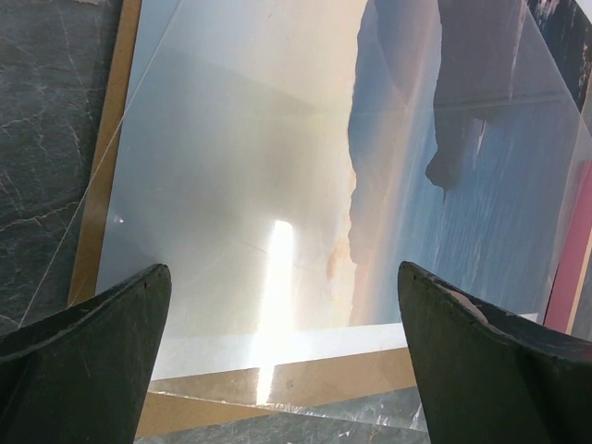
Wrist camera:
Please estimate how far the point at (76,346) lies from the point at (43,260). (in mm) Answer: 63 mm.
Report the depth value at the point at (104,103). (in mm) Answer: 134 mm.
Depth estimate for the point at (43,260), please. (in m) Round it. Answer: 0.13 m.
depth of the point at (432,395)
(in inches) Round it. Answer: 5 in.
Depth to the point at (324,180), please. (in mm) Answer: 196 mm.
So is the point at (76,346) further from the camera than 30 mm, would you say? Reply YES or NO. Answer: YES.
